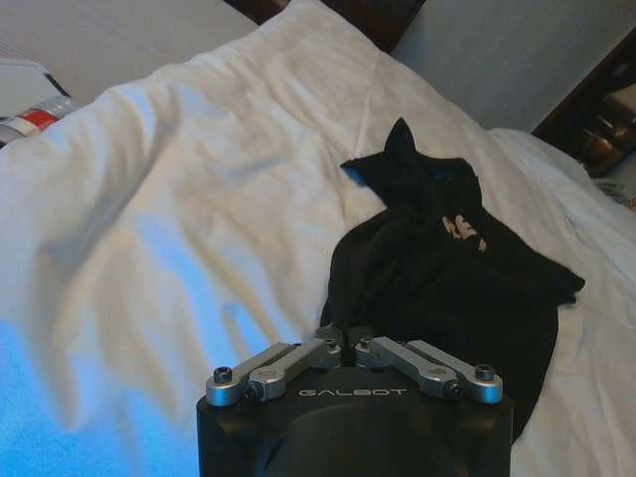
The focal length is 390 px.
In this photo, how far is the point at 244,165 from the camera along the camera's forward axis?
1.474 ft

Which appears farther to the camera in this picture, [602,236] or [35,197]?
[602,236]

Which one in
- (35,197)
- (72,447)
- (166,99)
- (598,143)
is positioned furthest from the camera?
(598,143)

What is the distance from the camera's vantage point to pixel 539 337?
1.678ft

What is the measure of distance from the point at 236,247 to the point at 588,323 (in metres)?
0.66

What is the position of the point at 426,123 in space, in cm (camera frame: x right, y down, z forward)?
(29.3, -31.9, 105.3)

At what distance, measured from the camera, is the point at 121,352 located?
0.26m

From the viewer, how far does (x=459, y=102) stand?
11.614 feet

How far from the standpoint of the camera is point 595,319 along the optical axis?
2.327 feet

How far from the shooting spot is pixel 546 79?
3367 mm

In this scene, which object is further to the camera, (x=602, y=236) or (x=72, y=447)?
(x=602, y=236)

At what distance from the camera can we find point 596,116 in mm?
3193

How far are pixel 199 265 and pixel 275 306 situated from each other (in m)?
0.07

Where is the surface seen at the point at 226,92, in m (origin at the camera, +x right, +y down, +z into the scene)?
(-0.125, -0.202, 0.530)

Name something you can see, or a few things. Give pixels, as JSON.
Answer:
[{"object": "clothes", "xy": [437, 277]}]

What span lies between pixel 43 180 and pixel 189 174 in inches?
5.11

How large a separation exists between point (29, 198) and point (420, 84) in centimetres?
139.9

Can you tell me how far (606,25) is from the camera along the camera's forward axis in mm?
3099
